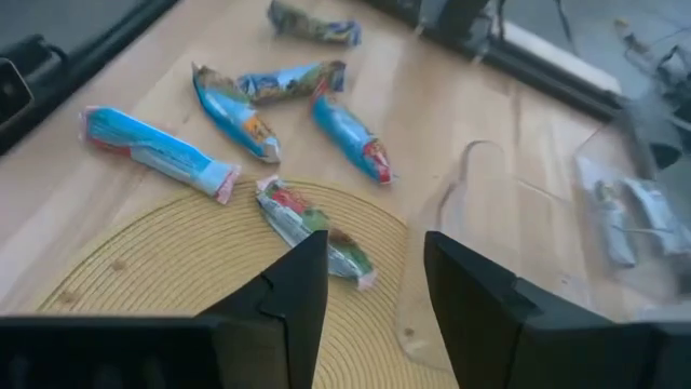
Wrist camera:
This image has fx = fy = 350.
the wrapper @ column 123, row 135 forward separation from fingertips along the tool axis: 17.7 cm
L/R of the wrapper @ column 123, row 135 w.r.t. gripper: Left
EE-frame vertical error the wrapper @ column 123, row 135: 0.2 cm up
